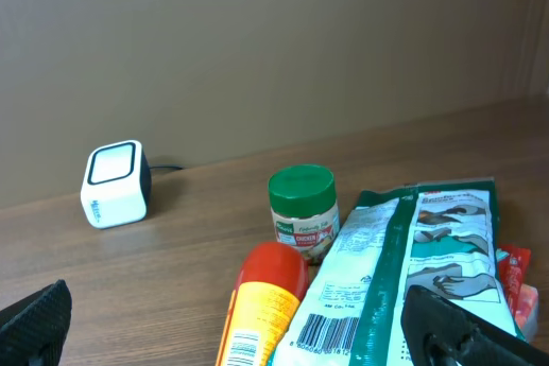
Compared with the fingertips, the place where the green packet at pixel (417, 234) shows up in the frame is higher.
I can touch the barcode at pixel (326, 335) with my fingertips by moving 0.06 meters right, 0.12 meters down and 0.09 meters forward.
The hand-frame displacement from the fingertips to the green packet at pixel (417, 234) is 0.15 meters right, 0.09 meters down and 0.16 meters forward.
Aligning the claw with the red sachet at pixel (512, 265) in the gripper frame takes 0.21 meters right and 0.10 meters down.
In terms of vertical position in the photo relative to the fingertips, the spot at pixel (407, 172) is further up.
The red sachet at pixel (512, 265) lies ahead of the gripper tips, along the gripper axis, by 0.13 meters.
